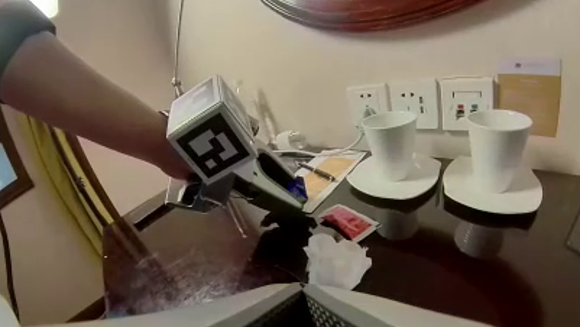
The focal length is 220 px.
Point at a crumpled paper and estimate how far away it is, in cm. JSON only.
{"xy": [336, 261], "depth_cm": 21.0}
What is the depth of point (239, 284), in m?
0.242
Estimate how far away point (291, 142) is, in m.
0.565
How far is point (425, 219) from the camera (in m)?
0.252
